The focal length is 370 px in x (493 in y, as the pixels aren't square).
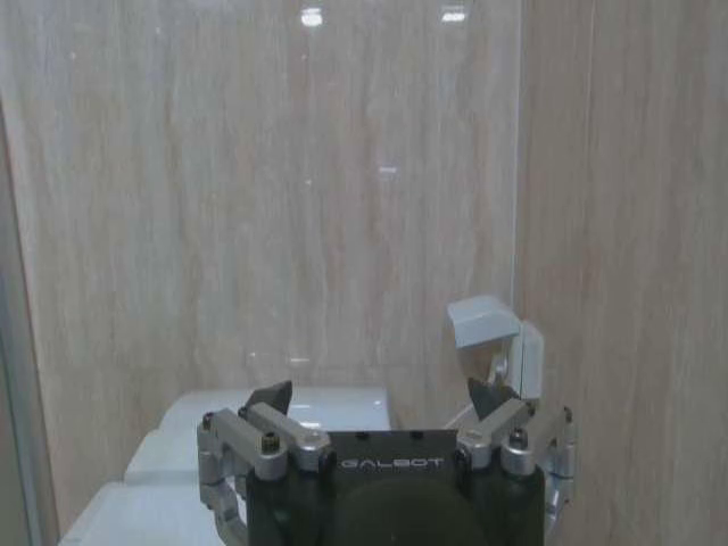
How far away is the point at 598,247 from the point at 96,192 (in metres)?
0.95

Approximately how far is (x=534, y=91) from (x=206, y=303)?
2.424 ft

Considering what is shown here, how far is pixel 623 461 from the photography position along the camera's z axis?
0.45 metres

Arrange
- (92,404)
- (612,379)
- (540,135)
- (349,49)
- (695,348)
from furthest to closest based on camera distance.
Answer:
(92,404) → (349,49) → (540,135) → (612,379) → (695,348)

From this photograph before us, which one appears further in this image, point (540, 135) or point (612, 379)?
point (540, 135)

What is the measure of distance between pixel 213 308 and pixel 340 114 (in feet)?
1.37

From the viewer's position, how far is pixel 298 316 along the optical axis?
81.0 cm

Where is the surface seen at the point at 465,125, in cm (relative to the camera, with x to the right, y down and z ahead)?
(20.2, -23.1, 75.9)

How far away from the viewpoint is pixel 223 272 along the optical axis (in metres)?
0.80

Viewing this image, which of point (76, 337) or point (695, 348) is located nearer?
point (695, 348)

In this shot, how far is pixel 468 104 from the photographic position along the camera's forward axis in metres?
0.75

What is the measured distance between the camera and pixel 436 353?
2.668 feet

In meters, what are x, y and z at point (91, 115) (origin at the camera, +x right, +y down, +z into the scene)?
(-0.580, -0.251, 0.773)

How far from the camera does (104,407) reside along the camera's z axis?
0.85 meters

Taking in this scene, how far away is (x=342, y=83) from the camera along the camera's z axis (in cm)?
75.1

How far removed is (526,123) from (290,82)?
18.61 inches

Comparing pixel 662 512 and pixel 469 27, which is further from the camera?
pixel 469 27

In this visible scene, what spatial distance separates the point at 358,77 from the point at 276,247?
31.2 cm

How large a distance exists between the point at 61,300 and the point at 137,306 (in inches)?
6.81

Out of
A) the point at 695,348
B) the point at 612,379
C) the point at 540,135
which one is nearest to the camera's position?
the point at 695,348

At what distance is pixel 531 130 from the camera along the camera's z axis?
694 mm

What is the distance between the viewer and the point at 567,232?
1.880 feet

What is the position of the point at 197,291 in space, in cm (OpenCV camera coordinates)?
(-37.2, 2.6, 80.7)
